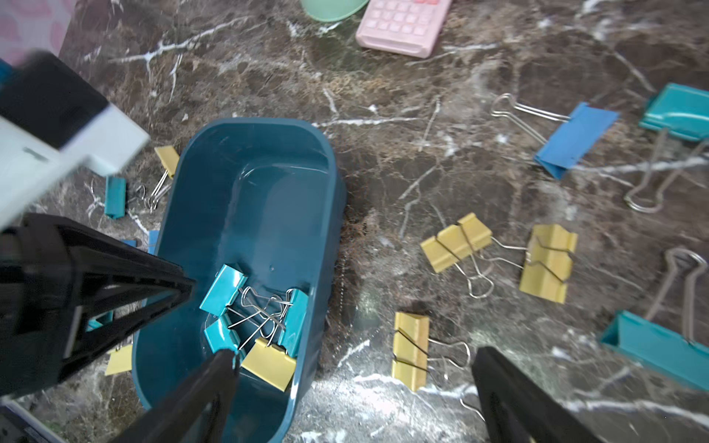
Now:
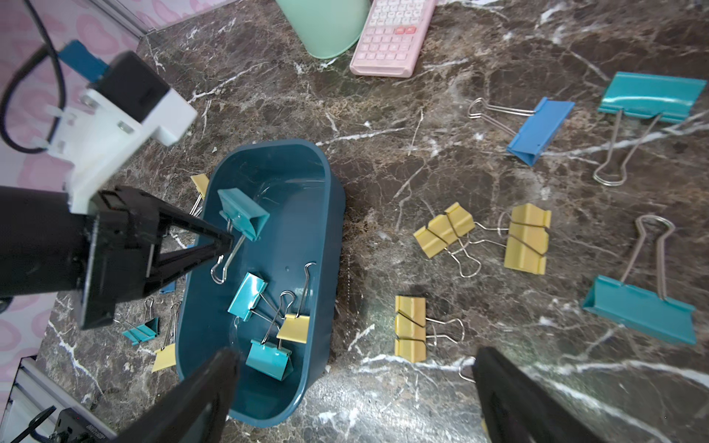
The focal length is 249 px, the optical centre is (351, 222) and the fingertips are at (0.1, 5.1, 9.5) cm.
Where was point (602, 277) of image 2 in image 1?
[627, 313]
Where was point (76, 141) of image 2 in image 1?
out of view
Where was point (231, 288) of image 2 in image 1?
[203, 284]
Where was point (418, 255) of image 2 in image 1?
[423, 268]
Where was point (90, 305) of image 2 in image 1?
out of view
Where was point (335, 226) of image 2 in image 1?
[334, 230]
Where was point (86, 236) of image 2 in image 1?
out of view
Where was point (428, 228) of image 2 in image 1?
[438, 239]
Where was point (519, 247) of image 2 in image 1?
[542, 273]
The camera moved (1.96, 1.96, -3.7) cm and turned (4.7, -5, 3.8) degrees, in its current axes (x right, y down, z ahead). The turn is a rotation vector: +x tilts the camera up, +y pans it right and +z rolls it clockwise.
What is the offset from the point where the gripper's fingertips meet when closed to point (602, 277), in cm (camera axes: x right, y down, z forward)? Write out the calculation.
In image 1: (627, 313)
Lens distortion: small
Corrected for the turn = (627, 313) rotated by (-4.7, 5, -3.8) degrees = (699, 327)
Parallax in x = 699 - 602 = 97 px
Pixels from centre = 699 - 351 = 348 px
Depth = (focal length * move right - pixels from centre * move ahead) / parallax = (249 * 1.96 - 348 * (-3.7)) / 97 = (488.04 - (-1287.6)) / 97 = 1775.64 / 97 = 18.3 cm
Right of the camera ≈ 18.6 cm
Down from the camera ≈ 3.8 cm
Offset = (right, down, depth) - fingertips = (18.6, 3.8, 18.3) - (0.1, 5.1, 9.5) = (18.5, -1.3, 8.8) cm
Between the fingers? no
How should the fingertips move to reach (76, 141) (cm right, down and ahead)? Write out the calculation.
In image 1: out of view, so can't triangulate
Depth by eye ≈ 14.6 cm
Right of the camera ≈ -16.3 cm
Down from the camera ≈ -4.5 cm
Offset = (right, down, depth) - fingertips = (-16.3, -4.5, 14.6) - (0.1, 5.1, 9.5) = (-16.4, -9.6, 5.1) cm
Between the fingers? no
